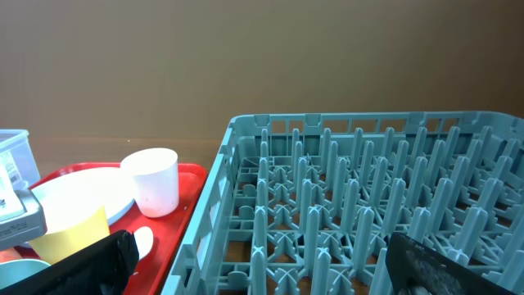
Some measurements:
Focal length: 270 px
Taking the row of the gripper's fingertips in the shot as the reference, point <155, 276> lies below it.
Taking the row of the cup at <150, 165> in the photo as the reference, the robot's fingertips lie below it.
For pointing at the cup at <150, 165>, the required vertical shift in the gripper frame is down.
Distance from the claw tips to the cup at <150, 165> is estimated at 31.7 cm.
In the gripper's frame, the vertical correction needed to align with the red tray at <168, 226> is 18.2 cm down.
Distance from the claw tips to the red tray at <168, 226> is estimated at 30.9 cm.
